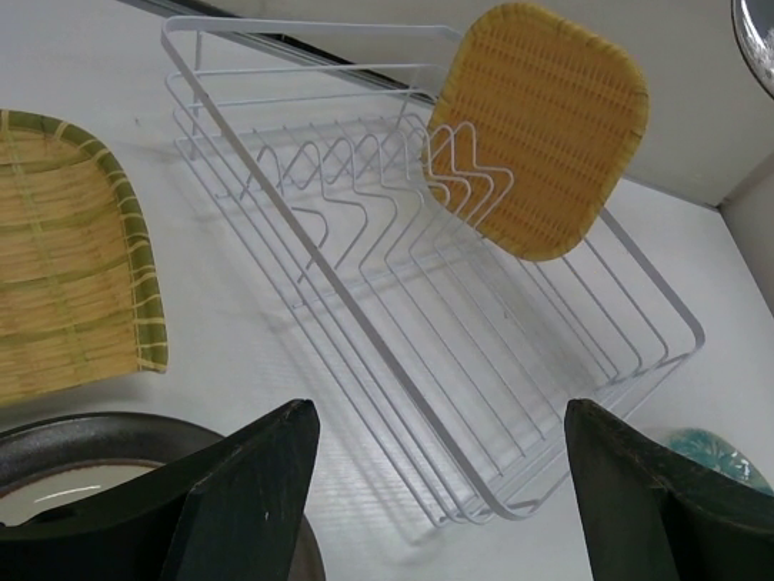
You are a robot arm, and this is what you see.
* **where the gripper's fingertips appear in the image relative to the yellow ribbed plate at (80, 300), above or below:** below
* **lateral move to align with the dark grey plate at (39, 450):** left 21.1 centimeters
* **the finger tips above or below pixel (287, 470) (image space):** above
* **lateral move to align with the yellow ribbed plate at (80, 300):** left 22.7 centimeters
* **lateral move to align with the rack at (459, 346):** right 0.5 centimeters
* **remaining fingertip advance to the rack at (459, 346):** 23.9 centimeters
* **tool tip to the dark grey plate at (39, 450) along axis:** 5.7 centimeters
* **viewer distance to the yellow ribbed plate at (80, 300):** 34.0 centimeters
